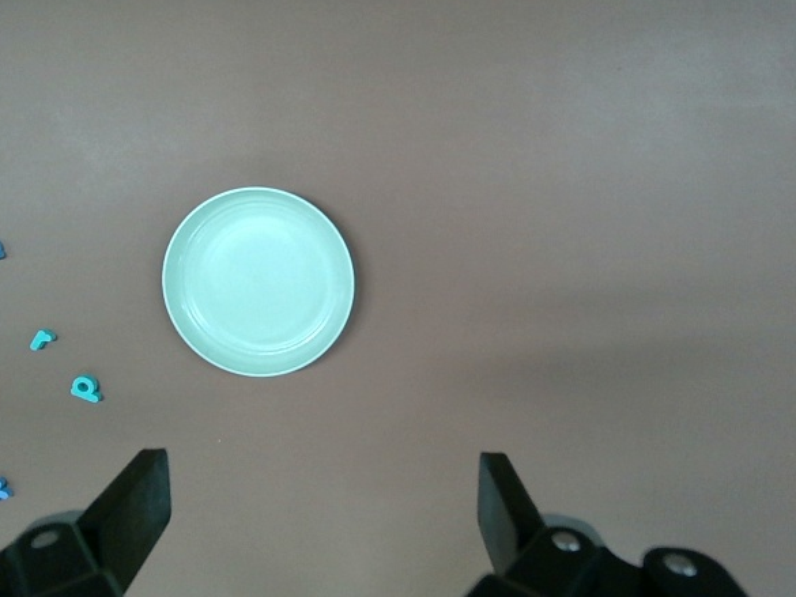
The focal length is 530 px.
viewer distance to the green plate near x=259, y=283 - 563 millimetres.
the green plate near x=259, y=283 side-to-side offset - Left: 97 millimetres.
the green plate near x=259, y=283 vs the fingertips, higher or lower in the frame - Higher.
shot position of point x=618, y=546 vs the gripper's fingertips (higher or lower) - Lower.
